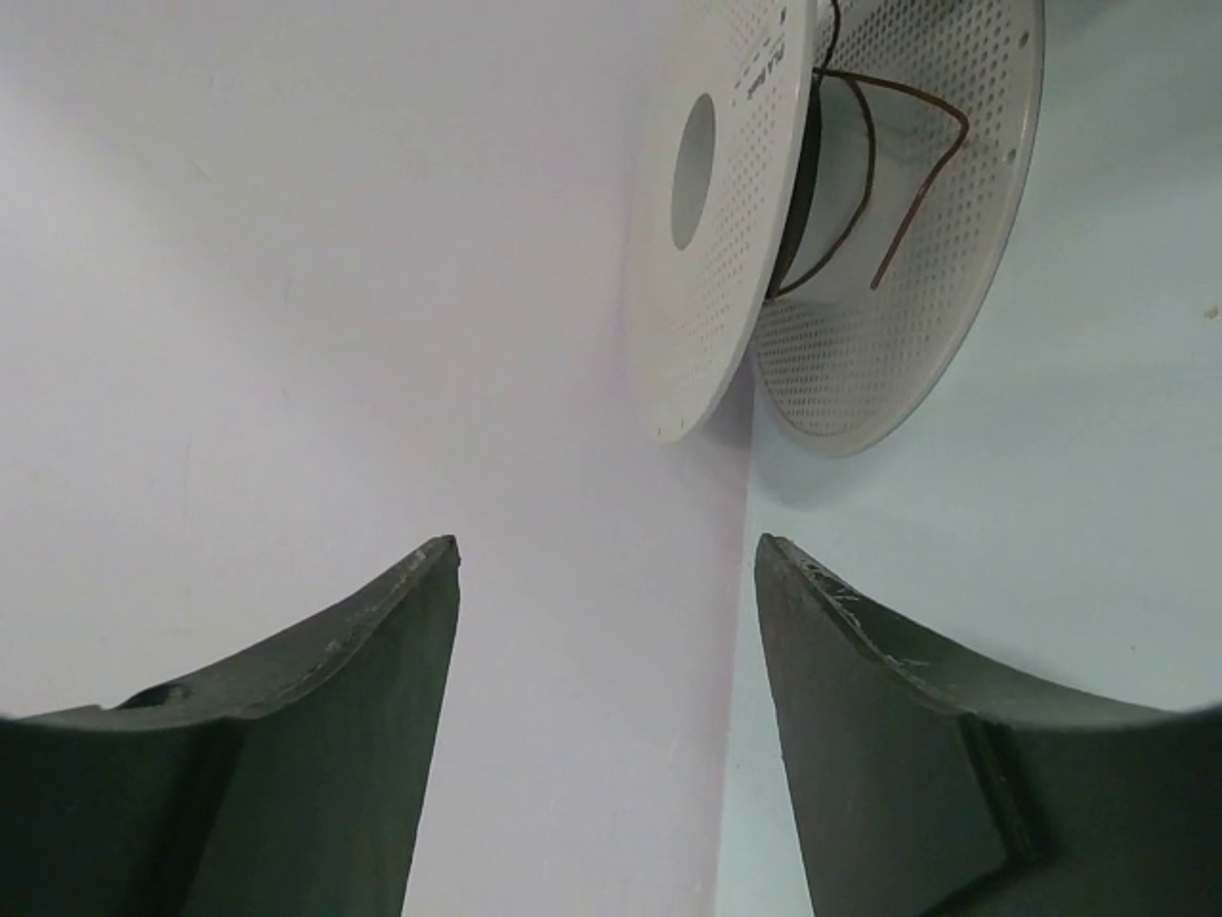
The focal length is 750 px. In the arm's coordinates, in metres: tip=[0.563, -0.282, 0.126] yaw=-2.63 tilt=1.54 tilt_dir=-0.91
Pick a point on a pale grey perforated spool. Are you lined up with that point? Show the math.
Pale grey perforated spool: at (846, 363)
Where the gripper would land if lowered straight down: (1068, 574)
Gap right in the image ≈ -0.063 m
Gap up in the image ≈ 0.108 m
Image right, in the arm's axes = (cos(yaw), sin(yaw)) = (cos(-2.63), sin(-2.63)) = (-0.872, -0.490)
Image up, in the arm's axes = (-sin(yaw), cos(yaw)) = (0.490, -0.872)
Move = gap right × image right + gap up × image up = -0.063 × (-0.872, -0.490) + 0.108 × (0.490, -0.872) = (0.108, -0.063) m
Goal = tip + move = (0.563, -0.282) + (0.108, -0.063) = (0.671, -0.345) m
Length of the move = √(0.108² + (-0.063)²) = 0.125 m
Lined up (within 0.02 m)? 0.125 ≥ 0.02, so no
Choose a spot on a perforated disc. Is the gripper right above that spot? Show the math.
Perforated disc: at (728, 113)
Where the gripper would land if lowered straight down: (1068, 574)
Gap right in the image ≈ -0.008 m
Gap up in the image ≈ 0.161 m
Image right, in the arm's axes = (cos(yaw), sin(yaw)) = (cos(-2.63), sin(-2.63)) = (-0.872, -0.490)
Image up, in the arm's axes = (-sin(yaw), cos(yaw)) = (0.490, -0.872)
Move = gap right × image right + gap up × image up = -0.008 × (-0.872, -0.490) + 0.161 × (0.490, -0.872) = (0.086, -0.136) m
Goal = tip + move = (0.563, -0.282) + (0.086, -0.136) = (0.649, -0.418) m
Length of the move = √(0.086² + (-0.136)²) = 0.161 m
Lined up (within 0.02 m)? 0.161 ≥ 0.02, so no
